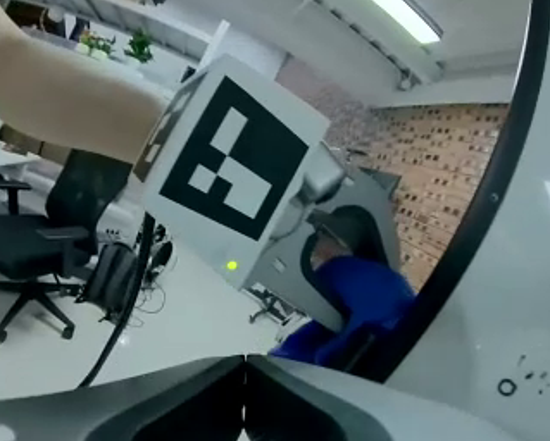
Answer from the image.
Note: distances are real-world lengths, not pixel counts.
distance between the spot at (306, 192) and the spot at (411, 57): 2.470 meters
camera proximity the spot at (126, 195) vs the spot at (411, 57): the spot at (126, 195)
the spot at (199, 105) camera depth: 0.085 meters
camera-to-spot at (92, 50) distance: 1.148 meters
